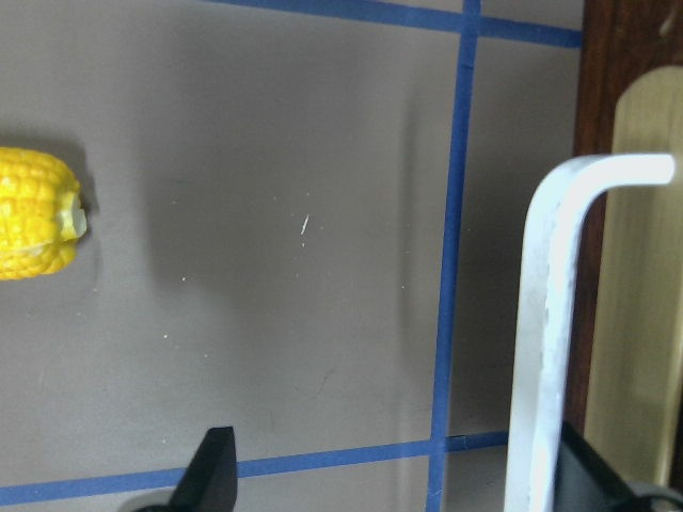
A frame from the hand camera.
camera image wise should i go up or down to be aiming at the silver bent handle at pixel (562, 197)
up
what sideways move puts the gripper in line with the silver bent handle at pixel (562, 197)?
right by 4.4 cm
